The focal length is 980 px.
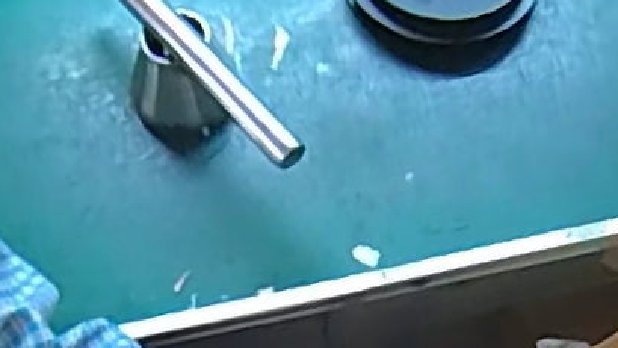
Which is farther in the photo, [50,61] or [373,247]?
[50,61]

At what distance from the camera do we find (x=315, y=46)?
0.607m

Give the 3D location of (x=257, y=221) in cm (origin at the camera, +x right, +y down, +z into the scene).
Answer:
(-2.8, 2.7, 54.8)

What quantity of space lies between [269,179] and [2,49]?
18.6cm

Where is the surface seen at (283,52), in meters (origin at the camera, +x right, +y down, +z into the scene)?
(-0.016, -0.075, 0.609)

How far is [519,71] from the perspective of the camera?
1.959 feet

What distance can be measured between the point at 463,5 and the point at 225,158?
0.170 meters

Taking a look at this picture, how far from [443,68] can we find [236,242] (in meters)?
0.170

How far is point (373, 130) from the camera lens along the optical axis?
57.5cm

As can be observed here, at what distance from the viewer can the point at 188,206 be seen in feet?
1.820

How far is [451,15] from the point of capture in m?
0.589

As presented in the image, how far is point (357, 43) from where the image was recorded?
1.999 ft

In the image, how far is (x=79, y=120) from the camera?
57.8 cm

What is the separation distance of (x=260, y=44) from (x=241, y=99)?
0.099 metres

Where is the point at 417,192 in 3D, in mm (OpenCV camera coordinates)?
(62, 11, 552)

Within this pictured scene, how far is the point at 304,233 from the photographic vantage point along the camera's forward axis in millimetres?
544

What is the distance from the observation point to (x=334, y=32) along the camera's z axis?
609 mm

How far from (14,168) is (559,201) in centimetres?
30.5

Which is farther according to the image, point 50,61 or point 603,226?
point 50,61

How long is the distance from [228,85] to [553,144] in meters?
0.193
